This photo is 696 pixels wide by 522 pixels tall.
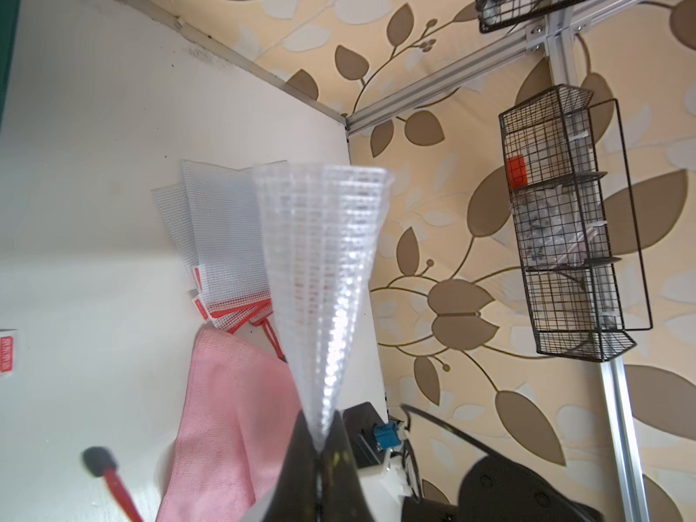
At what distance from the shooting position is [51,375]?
20.7 centimetres

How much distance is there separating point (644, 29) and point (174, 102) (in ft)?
2.310

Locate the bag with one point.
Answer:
(321,270)

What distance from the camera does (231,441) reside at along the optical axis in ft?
1.098

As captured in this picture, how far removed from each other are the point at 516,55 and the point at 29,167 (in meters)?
0.733

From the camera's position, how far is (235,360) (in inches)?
13.89

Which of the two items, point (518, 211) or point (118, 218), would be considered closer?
point (118, 218)

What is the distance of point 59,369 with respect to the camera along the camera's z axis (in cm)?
21.2

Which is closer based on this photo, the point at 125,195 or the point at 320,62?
the point at 125,195

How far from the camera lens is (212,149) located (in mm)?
360

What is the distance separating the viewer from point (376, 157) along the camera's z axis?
29.10 inches

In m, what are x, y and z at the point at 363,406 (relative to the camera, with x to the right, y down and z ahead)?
(0.012, 0.115, 0.249)

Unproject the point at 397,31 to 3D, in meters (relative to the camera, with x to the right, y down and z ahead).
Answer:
(0.077, -0.348, 0.481)

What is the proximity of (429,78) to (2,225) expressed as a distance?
27.39 inches

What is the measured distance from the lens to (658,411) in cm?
52.8

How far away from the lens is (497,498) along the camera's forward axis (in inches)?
7.63

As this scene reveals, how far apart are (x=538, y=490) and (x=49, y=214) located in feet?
1.324

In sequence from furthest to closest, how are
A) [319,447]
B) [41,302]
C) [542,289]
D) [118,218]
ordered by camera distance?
[542,289], [118,218], [41,302], [319,447]
